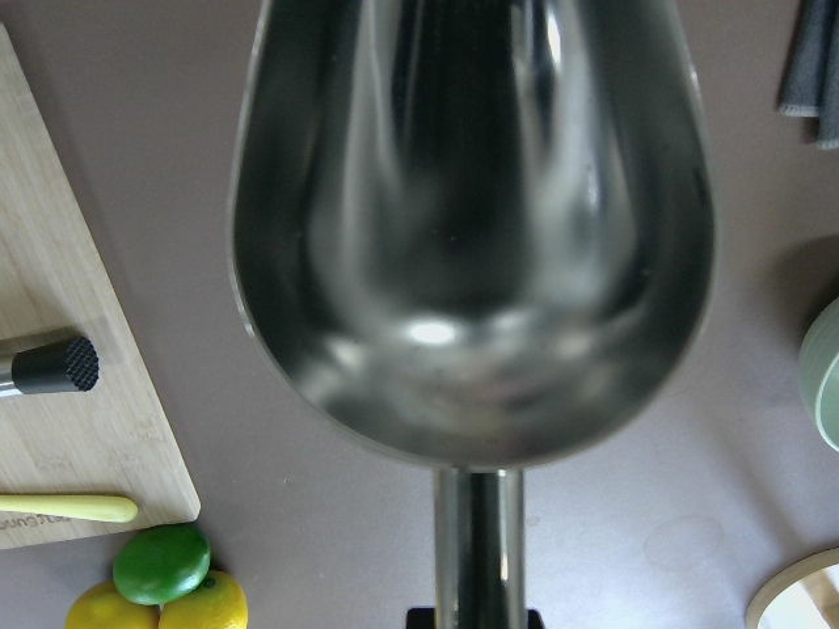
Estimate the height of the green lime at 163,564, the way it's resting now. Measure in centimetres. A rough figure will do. 5 centimeters.
